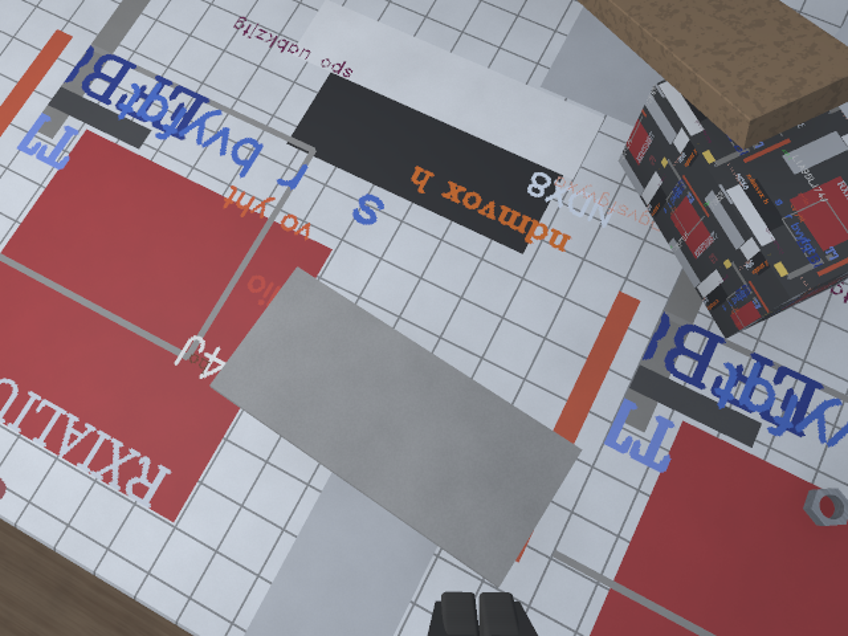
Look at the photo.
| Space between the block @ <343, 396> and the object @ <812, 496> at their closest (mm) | 120 |
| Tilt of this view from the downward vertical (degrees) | 15 |
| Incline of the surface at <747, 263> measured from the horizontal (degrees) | 90 |
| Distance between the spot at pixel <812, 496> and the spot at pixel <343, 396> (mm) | 227 |
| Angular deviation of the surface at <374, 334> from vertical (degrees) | 90 |
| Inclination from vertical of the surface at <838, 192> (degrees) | 90 |
